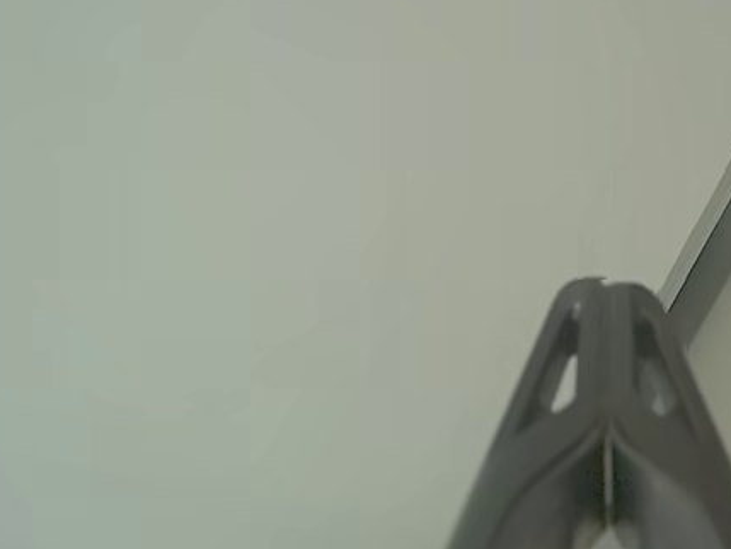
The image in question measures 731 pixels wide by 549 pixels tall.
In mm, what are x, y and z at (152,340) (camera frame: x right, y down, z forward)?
(-183, 58, 817)

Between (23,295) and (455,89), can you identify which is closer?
(455,89)

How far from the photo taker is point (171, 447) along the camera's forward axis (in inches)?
34.84

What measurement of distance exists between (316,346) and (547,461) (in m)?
0.754

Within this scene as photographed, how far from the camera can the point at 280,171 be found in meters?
0.731

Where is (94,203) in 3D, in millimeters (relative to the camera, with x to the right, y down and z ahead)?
(-212, -58, 744)

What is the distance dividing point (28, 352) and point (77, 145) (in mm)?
207

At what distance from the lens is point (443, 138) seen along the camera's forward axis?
715 millimetres

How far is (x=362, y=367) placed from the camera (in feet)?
2.757

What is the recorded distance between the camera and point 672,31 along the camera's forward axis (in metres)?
0.661

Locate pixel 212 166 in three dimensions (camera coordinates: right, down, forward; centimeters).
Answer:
(-12.0, -8.9, 72.8)

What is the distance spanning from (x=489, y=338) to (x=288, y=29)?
0.348 m

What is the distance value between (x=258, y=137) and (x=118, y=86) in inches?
4.20

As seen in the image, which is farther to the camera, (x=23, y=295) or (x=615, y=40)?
(x=23, y=295)

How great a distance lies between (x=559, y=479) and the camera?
0.074 m

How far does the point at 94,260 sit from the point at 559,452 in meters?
0.735

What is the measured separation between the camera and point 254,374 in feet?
2.757

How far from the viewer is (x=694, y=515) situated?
0.219 feet

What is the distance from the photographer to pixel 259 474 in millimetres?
910

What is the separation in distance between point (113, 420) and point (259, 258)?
22.2 centimetres
